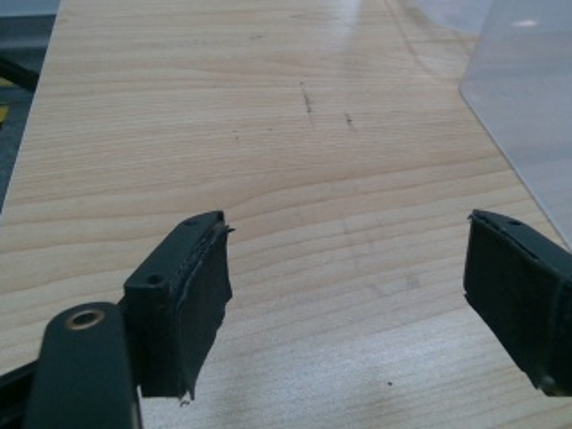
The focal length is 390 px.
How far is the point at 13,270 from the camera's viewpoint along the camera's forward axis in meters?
0.16

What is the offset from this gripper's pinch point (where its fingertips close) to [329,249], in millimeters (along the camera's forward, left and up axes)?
(54, -3, -7)

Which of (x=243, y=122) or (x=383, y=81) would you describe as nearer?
(x=243, y=122)

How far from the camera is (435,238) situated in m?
0.17

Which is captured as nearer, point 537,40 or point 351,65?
point 537,40

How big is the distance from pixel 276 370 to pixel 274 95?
0.15m

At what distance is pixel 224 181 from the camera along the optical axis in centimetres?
18.8

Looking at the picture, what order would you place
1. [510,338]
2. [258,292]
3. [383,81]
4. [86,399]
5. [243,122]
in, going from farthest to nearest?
1. [383,81]
2. [243,122]
3. [258,292]
4. [510,338]
5. [86,399]

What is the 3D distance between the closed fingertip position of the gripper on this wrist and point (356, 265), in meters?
0.05

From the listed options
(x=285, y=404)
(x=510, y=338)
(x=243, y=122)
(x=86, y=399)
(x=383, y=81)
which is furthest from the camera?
(x=383, y=81)

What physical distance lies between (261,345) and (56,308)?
0.08 meters

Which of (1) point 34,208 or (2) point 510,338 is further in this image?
(1) point 34,208

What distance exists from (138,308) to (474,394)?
0.398 ft

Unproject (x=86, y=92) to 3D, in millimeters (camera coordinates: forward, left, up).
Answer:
(226, 113, 70)

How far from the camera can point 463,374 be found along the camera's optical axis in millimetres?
136

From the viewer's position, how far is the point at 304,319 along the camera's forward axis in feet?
0.49

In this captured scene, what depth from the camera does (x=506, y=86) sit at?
19.5 cm

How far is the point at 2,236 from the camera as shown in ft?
0.55

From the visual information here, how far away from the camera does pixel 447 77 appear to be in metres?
0.24

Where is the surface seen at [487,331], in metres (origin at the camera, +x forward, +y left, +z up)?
(0.145, -0.078, -0.045)

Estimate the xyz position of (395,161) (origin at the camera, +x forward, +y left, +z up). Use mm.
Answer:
(199, -57, 27)

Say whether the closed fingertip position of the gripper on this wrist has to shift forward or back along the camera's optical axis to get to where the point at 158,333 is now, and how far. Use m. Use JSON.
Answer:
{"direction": "back", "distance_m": 0.044}

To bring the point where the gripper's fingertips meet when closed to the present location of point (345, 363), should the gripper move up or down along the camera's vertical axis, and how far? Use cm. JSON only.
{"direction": "down", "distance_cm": 4.6}

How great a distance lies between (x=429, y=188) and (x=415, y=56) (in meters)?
0.12

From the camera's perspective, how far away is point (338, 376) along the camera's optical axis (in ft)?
0.45

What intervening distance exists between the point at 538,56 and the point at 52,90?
255 mm

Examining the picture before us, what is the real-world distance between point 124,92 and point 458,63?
213 millimetres
